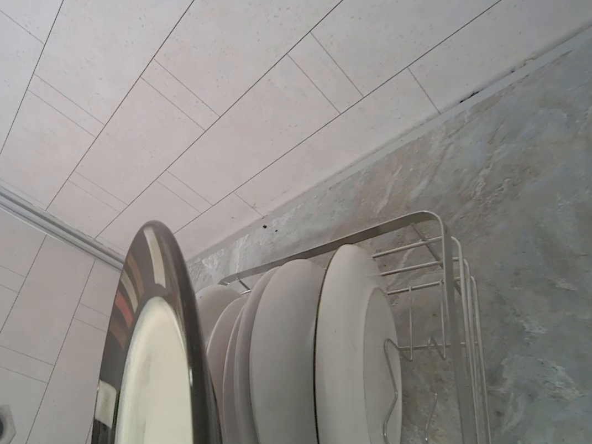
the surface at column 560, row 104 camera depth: 47.6 cm
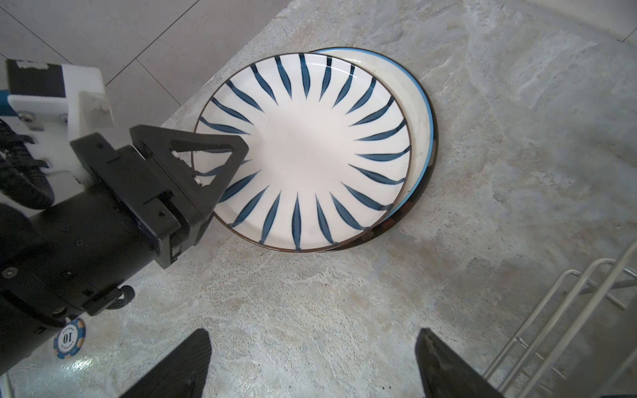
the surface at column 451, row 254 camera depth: 20.4 cm
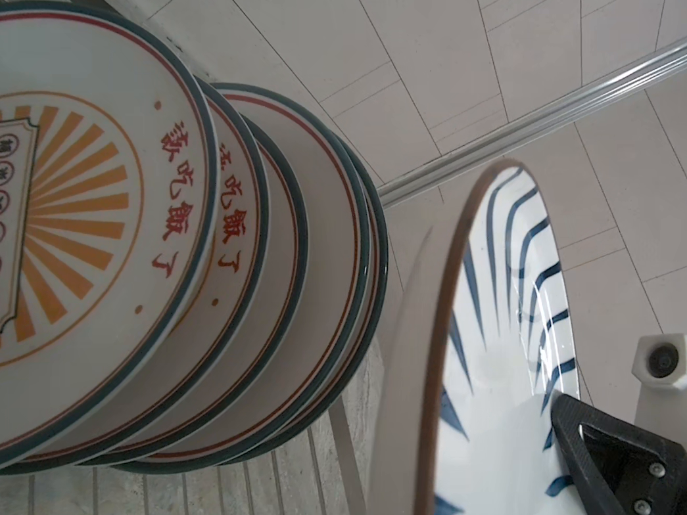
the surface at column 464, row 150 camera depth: 80.1 cm
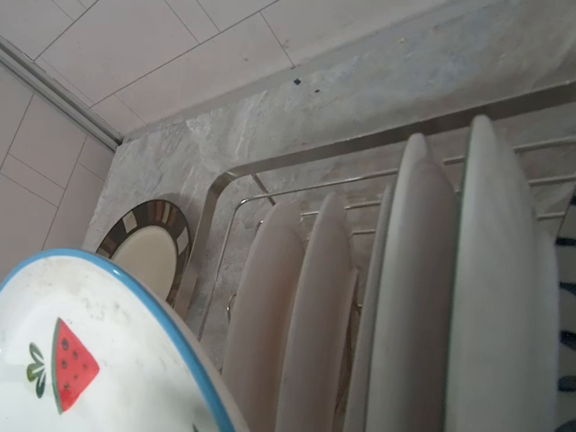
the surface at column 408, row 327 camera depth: 13.4 cm
